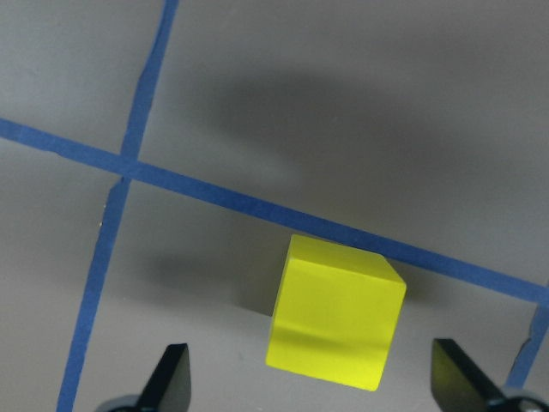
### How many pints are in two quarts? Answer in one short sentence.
There are four pints in two quarts.

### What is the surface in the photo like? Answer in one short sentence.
It is a plain grey surface marked with lines of blue tape.

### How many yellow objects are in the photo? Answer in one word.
One

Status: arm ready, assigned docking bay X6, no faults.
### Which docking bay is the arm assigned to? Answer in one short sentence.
The arm is assigned to docking bay X6.

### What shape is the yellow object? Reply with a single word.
Cube

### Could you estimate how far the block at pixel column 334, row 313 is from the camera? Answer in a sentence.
The block at pixel column 334, row 313 sits about 15.3 centimetres away.

